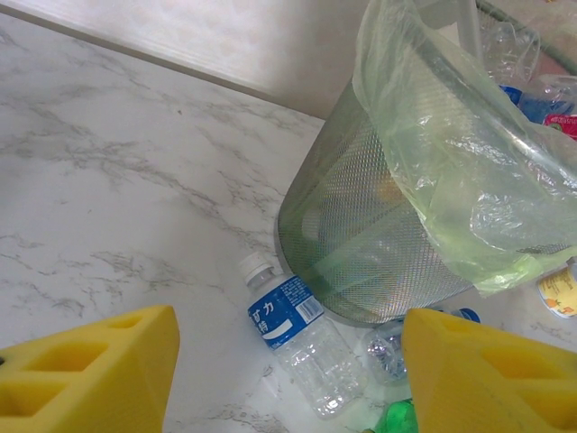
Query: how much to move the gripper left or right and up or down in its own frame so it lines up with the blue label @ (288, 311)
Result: left 0.3 cm and down 16.7 cm
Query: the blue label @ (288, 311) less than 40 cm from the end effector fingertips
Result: yes
